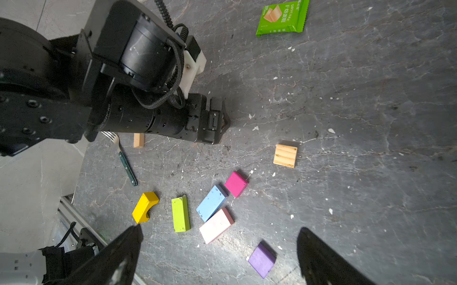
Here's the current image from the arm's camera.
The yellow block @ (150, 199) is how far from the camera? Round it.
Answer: Its depth is about 0.35 m.
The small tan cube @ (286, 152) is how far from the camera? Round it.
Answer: Its depth is about 0.24 m.
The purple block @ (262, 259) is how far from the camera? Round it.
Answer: Its depth is about 0.23 m.
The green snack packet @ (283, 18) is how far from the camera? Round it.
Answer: Its depth is about 0.28 m.
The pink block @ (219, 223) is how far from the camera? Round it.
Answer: Its depth is about 0.27 m.
